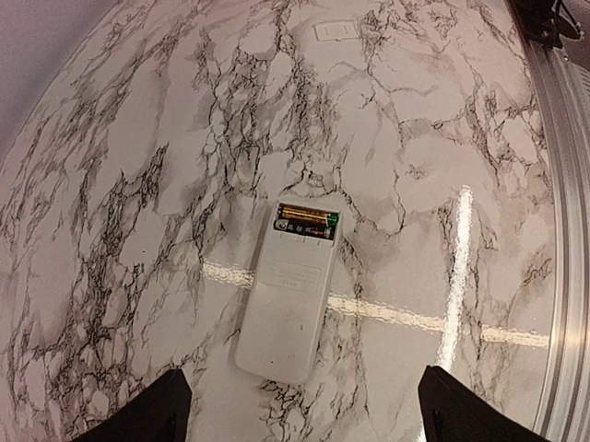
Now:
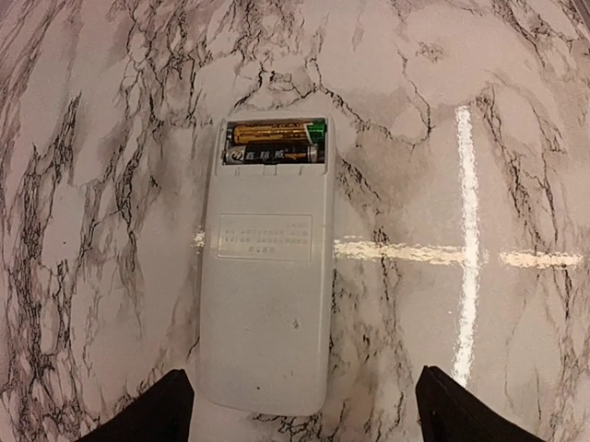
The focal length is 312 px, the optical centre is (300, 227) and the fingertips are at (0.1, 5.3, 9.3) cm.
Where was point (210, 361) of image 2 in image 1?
[245, 341]
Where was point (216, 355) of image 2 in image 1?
[249, 338]
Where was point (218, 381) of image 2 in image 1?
[247, 354]
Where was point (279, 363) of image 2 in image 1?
[287, 348]
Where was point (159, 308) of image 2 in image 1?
[212, 308]
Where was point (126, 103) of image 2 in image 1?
[206, 165]
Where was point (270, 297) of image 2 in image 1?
[289, 310]
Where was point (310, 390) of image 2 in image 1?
[302, 368]
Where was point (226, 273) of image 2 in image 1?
[265, 292]
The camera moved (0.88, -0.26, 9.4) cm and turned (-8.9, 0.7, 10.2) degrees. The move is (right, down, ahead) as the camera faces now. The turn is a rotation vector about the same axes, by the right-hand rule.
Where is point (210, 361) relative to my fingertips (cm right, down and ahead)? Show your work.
Match in image 1: (245, 341)
Lens distortion: large, but it mostly cancels out here
Without the rotation = (245, 341) rotated by (8.9, -0.7, -10.2) degrees = (260, 297)
Disparity in y = 297 - 361 = -64 px
Pixels from centre = 297 - 227 = 70 px
Depth = (focal length * move down - pixels from centre * move ahead) / disparity = (312 * (-0.26) - 70 * 9.4) / (-64) = (-81.12 - 658) / (-64) = -739.12 / (-64) = 11.5 cm
Right of the camera: about -3.7 cm
Down from the camera: about 5.4 cm
Offset = (right, down, depth) - fingertips = (-3.7, 5.4, 11.5) - (0.1, 5.3, 9.3) = (-3.8, 0.1, 2.2) cm
Would closing now pinch that exact spot? no
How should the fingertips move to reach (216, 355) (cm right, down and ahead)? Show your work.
Match in image 1: (249, 338)
Lens distortion: large, but it mostly cancels out here
Without the rotation = (249, 338) rotated by (8.9, -0.7, -10.2) degrees = (263, 293)
Disparity in y = 293 - 355 = -62 px
Pixels from centre = 293 - 227 = 66 px
Depth = (focal length * move down - pixels from centre * move ahead) / disparity = (312 * (-0.26) - 66 * 9.4) / (-62) = (-81.12 - 620.4) / (-62) = -701.52 / (-62) = 11.3 cm
Right of the camera: about -3.3 cm
Down from the camera: about 5.1 cm
Offset = (right, down, depth) - fingertips = (-3.3, 5.1, 11.3) - (0.1, 5.3, 9.3) = (-3.4, -0.2, 2.0) cm
Would closing now pinch that exact spot? no
